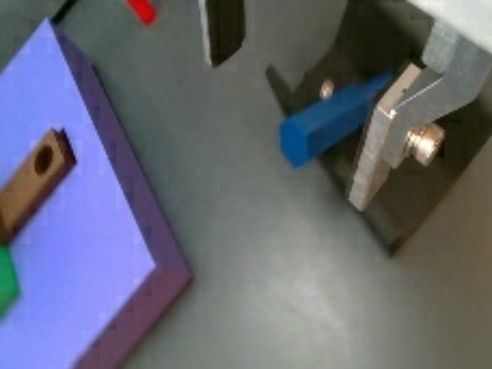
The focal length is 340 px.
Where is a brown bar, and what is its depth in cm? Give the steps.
Pixel: (50, 162)
Opposite edges: (14, 175), (44, 199)
Apparent size = √((44 − 14)² + (199 − 175)²) = 38 px
Actual size ≈ 3.1 cm
Distance = focal length × actual size / apparent size = 340 × 3.1 / 38 = 27.7 cm
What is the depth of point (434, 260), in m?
0.220
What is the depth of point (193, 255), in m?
0.274
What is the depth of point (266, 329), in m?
0.243
